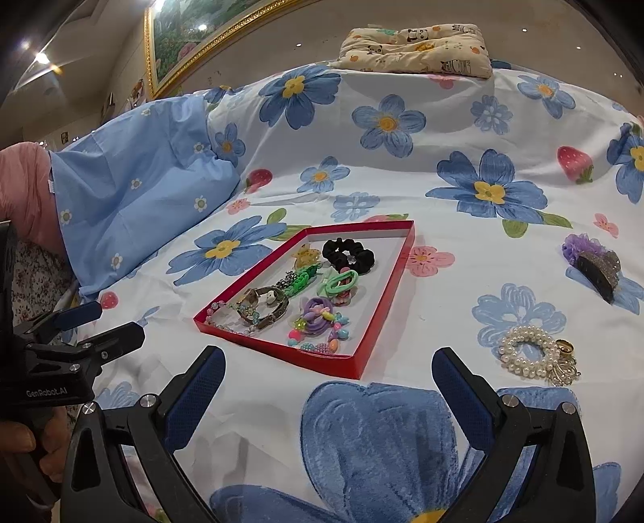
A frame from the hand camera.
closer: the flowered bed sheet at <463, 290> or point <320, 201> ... the flowered bed sheet at <463, 290>
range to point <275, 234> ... 20 in
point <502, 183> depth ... 17 in
